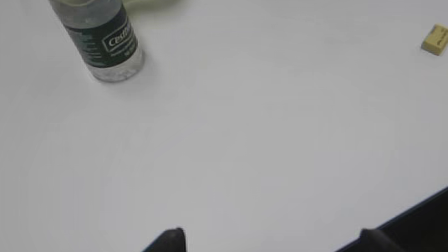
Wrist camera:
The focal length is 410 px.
Width of the small yellow eraser block near x=438, y=38 greater than 5 centimeters? Write 1 for yes and 0 for no.
0

What's the span of the small yellow eraser block near x=438, y=38 along its longest direction, in cm?
3.3

